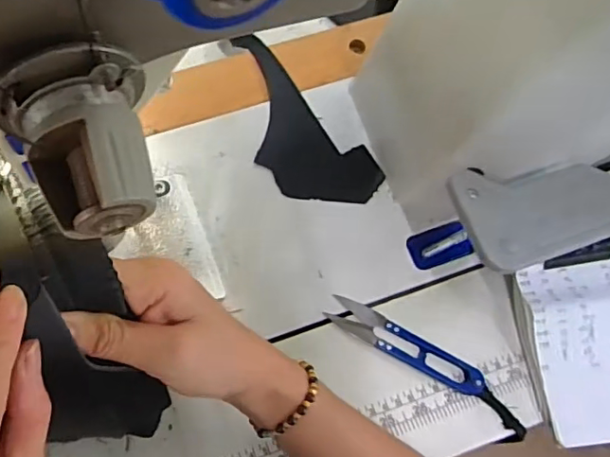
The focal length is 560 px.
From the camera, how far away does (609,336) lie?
45.3 centimetres

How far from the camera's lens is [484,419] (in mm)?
416

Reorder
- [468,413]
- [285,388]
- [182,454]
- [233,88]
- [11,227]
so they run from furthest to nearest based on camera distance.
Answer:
[233,88]
[468,413]
[182,454]
[285,388]
[11,227]

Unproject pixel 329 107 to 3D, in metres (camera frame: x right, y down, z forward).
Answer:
(0.015, -0.097, 0.476)

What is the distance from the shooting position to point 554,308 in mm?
440

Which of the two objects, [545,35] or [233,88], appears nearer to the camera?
[545,35]

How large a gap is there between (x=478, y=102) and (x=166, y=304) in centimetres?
21.5

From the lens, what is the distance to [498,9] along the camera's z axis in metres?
0.321

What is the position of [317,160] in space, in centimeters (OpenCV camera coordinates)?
(0.6, -5.2, 45.7)

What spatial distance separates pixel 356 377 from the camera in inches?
16.16

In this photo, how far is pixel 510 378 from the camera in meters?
0.433

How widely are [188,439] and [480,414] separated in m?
0.210

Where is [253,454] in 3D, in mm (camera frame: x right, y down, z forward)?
(-37, 156, 373)

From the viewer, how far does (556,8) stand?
286mm

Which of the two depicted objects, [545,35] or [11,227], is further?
[545,35]

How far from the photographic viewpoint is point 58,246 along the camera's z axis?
21.0 cm

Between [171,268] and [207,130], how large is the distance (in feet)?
0.755

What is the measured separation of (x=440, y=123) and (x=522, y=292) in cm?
15.1

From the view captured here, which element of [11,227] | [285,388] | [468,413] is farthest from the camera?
[468,413]

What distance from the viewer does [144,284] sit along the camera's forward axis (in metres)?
0.230

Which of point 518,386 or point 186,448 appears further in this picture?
point 518,386

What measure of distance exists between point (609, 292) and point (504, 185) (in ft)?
0.495

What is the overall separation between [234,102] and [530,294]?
0.888 feet
